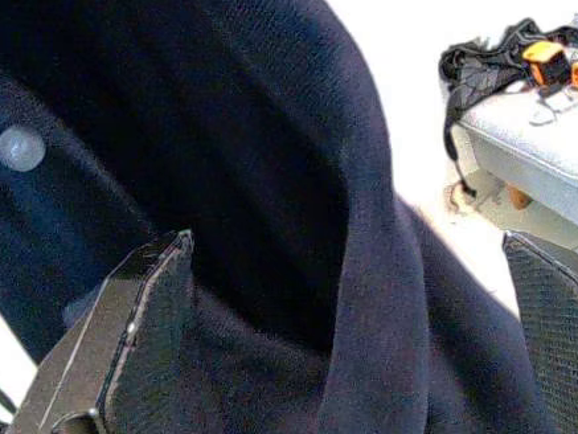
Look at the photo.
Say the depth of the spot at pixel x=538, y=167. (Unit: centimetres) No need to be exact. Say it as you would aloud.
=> Ninety-nine centimetres
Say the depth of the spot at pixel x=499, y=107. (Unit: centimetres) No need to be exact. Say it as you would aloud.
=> One hundred ten centimetres
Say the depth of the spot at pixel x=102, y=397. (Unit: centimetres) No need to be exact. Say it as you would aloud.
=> Seven centimetres
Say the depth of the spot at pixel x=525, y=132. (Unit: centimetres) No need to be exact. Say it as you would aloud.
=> One hundred centimetres
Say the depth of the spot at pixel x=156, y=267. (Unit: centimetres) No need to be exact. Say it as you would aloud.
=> Nine centimetres
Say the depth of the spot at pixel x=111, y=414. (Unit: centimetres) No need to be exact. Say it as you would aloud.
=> Seven centimetres
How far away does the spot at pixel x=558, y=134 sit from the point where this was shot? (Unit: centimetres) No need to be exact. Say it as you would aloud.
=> Ninety-five centimetres
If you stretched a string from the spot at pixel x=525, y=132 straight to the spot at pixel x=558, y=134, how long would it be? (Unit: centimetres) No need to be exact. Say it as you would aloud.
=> Seven centimetres
